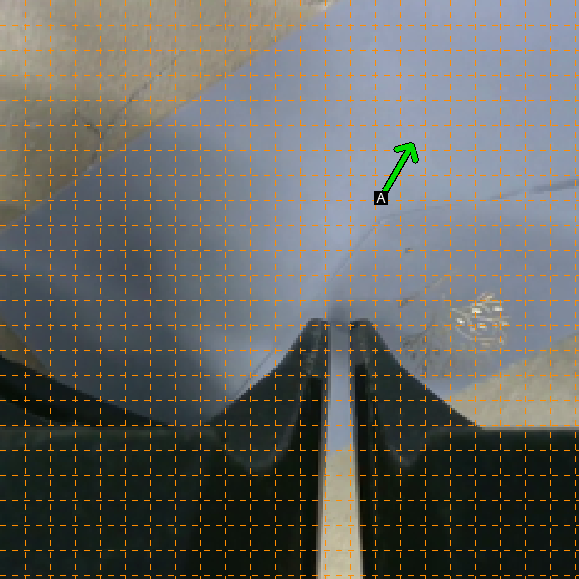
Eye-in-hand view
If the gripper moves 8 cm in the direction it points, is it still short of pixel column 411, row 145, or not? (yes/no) No.
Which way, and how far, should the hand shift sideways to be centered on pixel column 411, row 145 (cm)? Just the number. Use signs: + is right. 1.9
